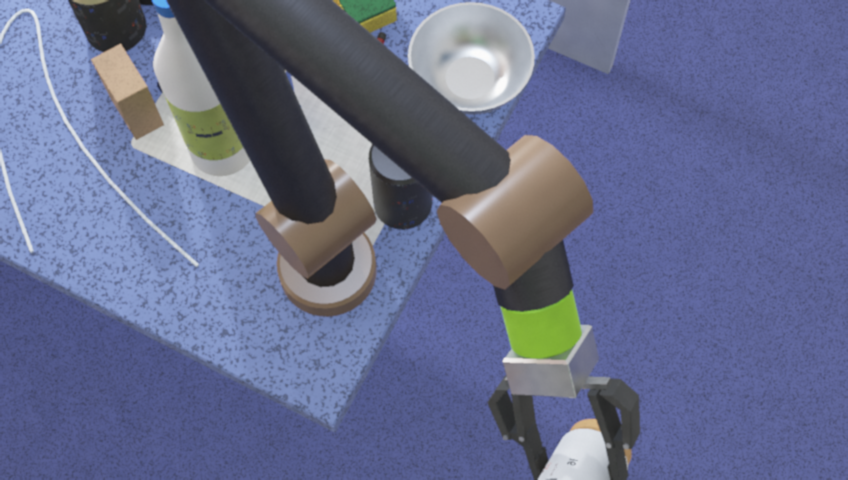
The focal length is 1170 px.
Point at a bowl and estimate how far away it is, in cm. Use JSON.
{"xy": [473, 55], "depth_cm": 138.4}
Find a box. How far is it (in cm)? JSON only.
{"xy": [128, 91], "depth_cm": 127.1}
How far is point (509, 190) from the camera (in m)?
0.853
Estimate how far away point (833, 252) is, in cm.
194.3
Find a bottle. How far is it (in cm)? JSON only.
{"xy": [195, 102], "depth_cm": 117.4}
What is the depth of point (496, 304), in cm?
191.2
